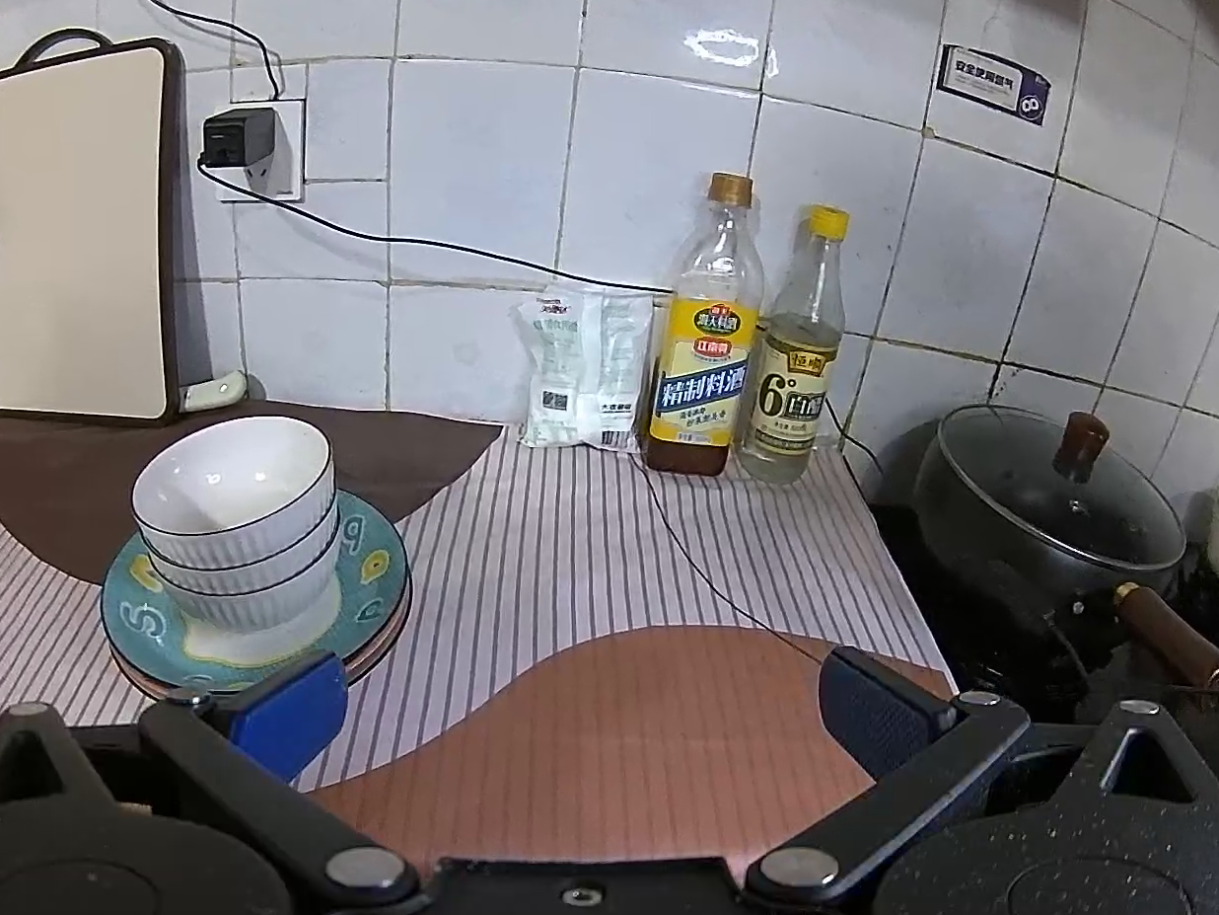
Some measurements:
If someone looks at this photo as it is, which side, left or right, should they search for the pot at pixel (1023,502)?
Right.
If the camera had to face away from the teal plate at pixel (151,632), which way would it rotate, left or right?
Right.
